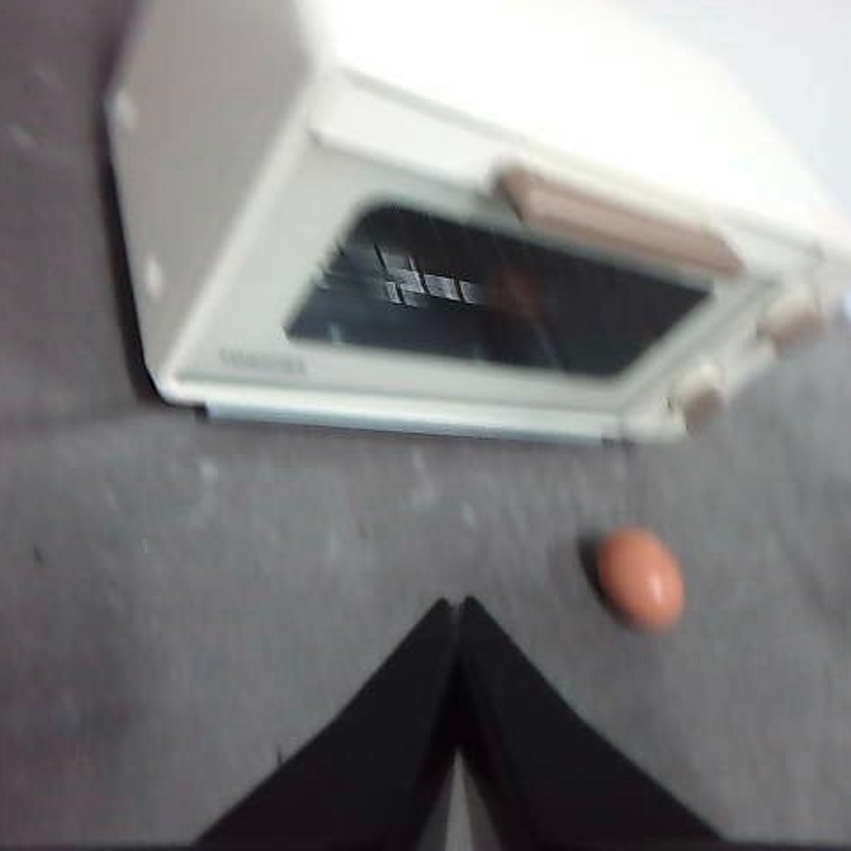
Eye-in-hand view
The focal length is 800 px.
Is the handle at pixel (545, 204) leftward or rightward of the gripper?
right
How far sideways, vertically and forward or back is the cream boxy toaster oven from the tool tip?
left: 1 mm, then up: 37 mm, then forward: 226 mm
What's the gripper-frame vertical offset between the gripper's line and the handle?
up: 44 mm
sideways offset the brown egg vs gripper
right: 104 mm
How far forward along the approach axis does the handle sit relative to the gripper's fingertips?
approx. 201 mm
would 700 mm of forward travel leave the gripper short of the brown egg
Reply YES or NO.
NO
